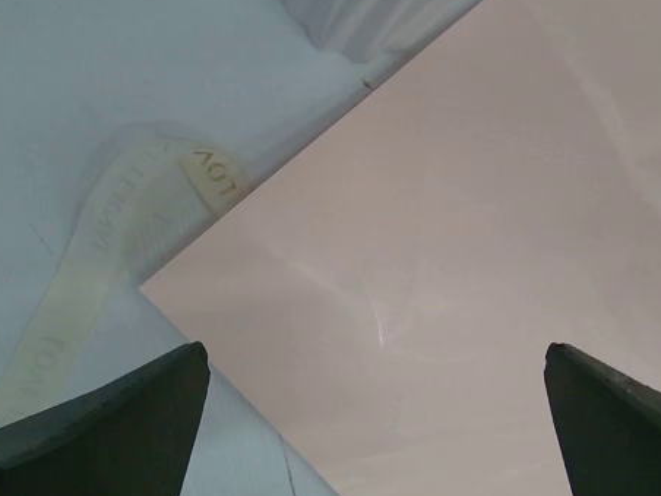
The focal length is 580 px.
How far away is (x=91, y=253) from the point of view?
29.4 cm

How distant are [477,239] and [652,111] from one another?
0.145 meters

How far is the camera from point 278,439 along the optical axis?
312 mm

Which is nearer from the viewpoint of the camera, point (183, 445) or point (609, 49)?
point (183, 445)

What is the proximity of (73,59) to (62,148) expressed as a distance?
1.70 inches

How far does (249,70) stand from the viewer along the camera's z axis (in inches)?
12.11

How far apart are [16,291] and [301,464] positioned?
17.0 centimetres

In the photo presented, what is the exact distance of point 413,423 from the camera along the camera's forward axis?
324 mm

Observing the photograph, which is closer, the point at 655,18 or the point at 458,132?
the point at 458,132

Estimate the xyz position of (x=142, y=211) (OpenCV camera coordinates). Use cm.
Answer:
(-9.4, -1.8, 29.8)

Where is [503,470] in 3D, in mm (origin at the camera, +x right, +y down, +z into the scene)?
(106, 136, 335)

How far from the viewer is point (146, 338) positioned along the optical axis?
0.299 meters

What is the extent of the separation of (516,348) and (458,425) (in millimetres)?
58

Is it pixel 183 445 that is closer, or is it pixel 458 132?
pixel 183 445

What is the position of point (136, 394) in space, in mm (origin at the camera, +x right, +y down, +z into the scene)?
(-36, 28, 109)

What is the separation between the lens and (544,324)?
339mm

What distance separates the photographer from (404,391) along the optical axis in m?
0.323

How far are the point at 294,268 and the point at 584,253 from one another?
179 millimetres

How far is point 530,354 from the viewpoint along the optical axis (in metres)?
0.337

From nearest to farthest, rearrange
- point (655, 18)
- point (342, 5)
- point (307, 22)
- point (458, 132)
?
1. point (342, 5)
2. point (307, 22)
3. point (458, 132)
4. point (655, 18)

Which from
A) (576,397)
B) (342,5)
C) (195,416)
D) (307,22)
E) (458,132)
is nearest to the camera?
(576,397)

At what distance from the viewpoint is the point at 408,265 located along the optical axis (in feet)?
1.058

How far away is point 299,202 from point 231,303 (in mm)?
64
